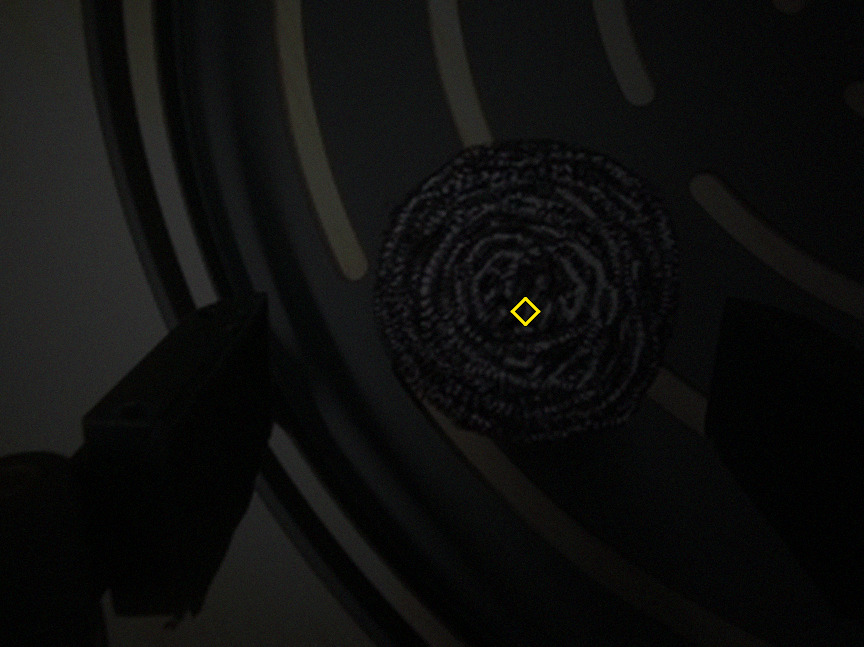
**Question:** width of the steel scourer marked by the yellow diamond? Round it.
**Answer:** Around 5 centimetres

